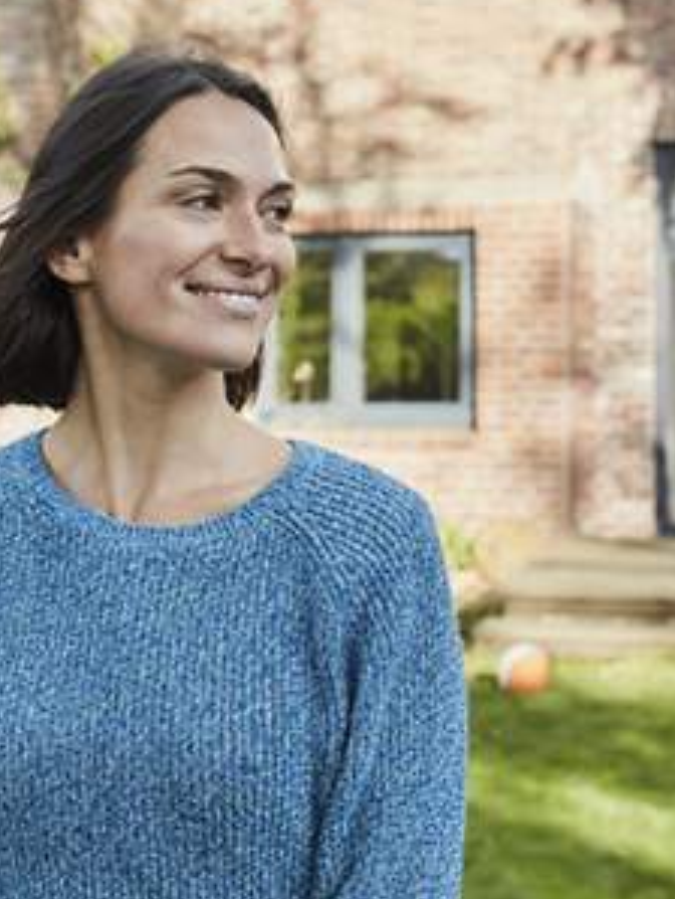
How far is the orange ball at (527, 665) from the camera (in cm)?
782.0
